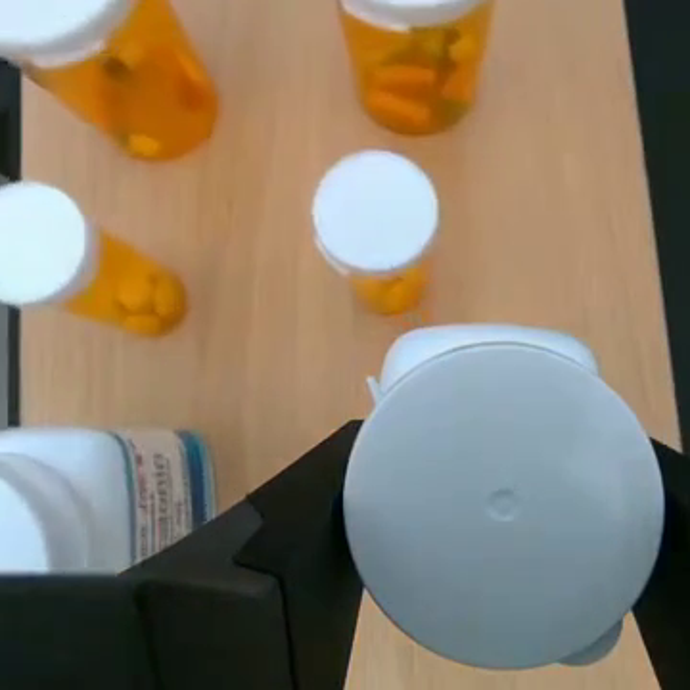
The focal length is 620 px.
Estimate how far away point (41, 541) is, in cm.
10.1
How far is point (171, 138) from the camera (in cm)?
18.5
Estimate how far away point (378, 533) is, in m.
0.078
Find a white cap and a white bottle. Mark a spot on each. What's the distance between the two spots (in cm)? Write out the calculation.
White cap: pixel (27, 238), depth ≈ 13.0 cm
White bottle: pixel (41, 499), depth ≈ 10.6 cm
Difference in the image plane ≈ 5.2 cm
Depth difference = 13.0 − 10.6 = 2.4 cm
Straight-line distance = √(difference in the image plane² + depth difference²) = √(5.2² + 2.4²) = 5.7 cm
